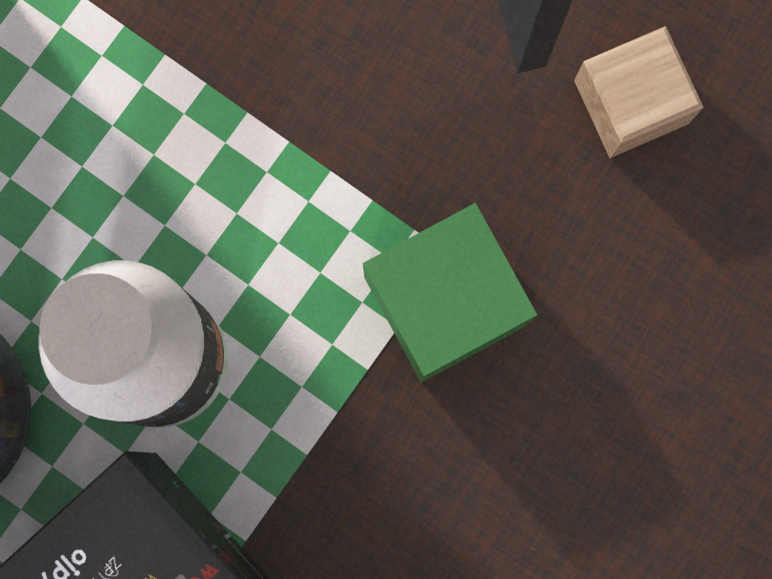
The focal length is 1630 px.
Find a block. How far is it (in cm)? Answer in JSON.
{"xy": [638, 92], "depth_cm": 54.1}
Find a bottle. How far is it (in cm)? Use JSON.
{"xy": [131, 346], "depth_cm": 43.5}
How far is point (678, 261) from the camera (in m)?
0.565
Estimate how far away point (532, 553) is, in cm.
55.5
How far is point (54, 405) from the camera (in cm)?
55.9
